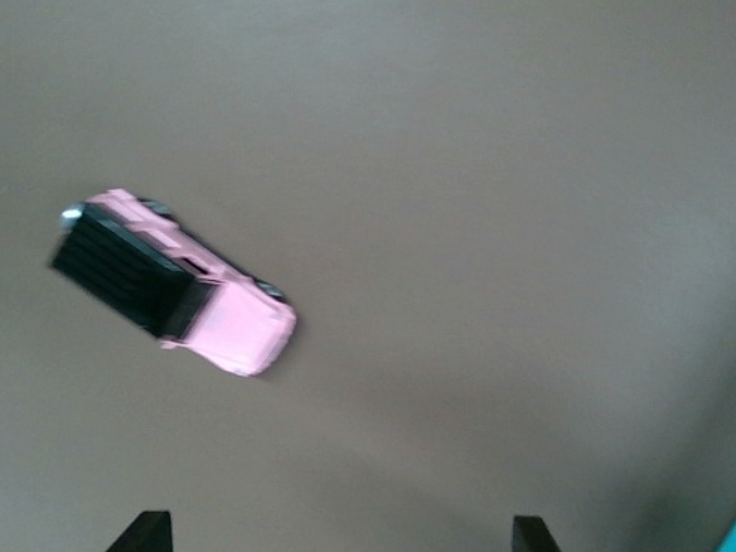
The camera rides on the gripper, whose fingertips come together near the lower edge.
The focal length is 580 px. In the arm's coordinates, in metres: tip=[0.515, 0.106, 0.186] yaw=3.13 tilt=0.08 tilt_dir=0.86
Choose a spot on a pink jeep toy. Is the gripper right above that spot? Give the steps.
Pink jeep toy: pixel (123, 250)
Spot straight below the gripper: (380, 359)
Gap right in the picture ≈ -0.123 m
Gap up in the picture ≈ 0.071 m
Picture right, in the arm's axes = (cos(yaw), sin(yaw)) = (cos(3.13), sin(3.13)) = (-1.000, 0.012)
Picture up, in the arm's axes = (-sin(yaw), cos(yaw)) = (-0.012, -1.000)
Move = gap right × picture right + gap up × picture up = -0.123 × (-1.000, 0.012) + 0.071 × (-0.012, -1.000) = (0.122, -0.072) m
Goal = tip + move = (0.515, 0.106) + (0.122, -0.072) = (0.637, 0.034) m
Distance to move = √(0.122² + (-0.072)²) = 0.142 m
Lined up (within 0.02 m)? 0.142 ≥ 0.02, so no
